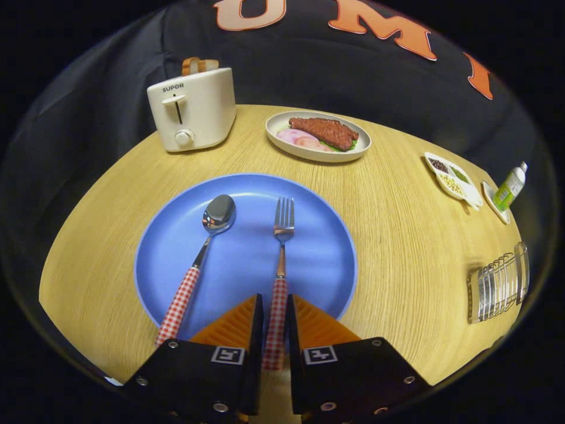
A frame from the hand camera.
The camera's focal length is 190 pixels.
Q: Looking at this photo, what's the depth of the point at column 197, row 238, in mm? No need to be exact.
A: 192 millimeters
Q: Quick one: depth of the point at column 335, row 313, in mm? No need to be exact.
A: 130 millimeters
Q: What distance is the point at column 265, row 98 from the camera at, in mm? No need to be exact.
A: 613 millimeters
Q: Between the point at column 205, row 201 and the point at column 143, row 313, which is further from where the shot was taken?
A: the point at column 205, row 201
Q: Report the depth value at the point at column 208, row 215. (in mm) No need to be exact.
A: 201 millimeters
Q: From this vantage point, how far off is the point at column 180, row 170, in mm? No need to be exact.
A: 283 millimeters
